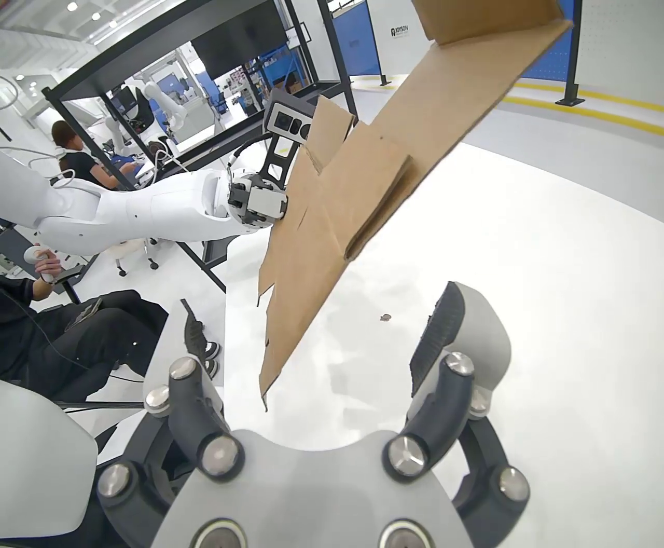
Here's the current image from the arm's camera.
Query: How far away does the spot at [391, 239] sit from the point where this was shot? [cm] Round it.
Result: It's about 42 centimetres away.
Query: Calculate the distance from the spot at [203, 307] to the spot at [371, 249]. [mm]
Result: roughly 1188 millimetres
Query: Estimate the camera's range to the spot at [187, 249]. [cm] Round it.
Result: Around 92 centimetres.
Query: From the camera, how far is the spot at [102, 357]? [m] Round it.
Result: Roughly 0.75 metres from the viewpoint.
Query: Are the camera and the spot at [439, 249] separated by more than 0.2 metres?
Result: Yes.
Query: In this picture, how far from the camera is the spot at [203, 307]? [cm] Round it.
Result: About 134 centimetres.
